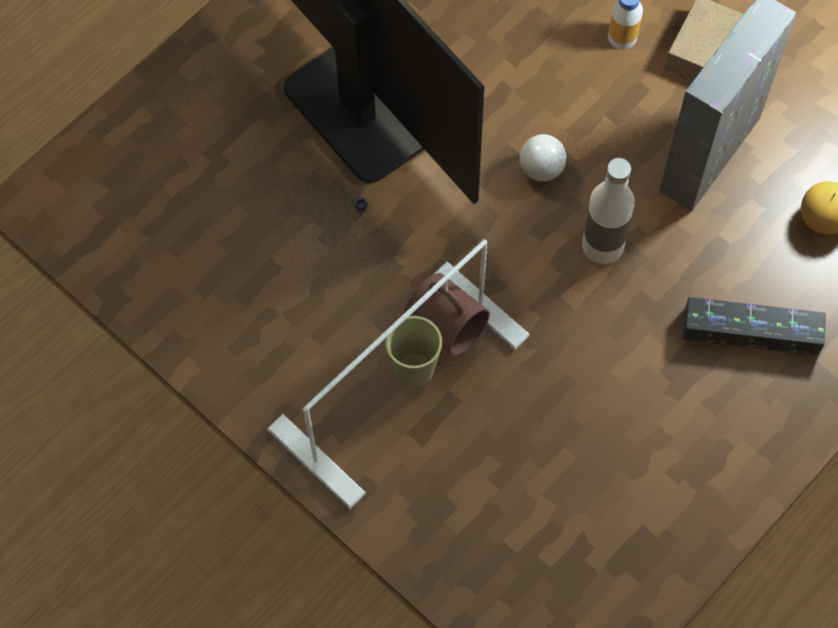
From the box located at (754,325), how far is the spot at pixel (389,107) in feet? approx 2.0 ft
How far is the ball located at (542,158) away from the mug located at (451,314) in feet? 1.0 ft
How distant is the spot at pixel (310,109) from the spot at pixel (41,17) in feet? Best guess: 4.4 ft.
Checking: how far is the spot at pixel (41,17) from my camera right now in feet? Approximately 12.1 ft.
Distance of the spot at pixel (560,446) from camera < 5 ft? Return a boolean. False
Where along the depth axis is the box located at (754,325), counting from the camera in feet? It's about 7.7 ft away.
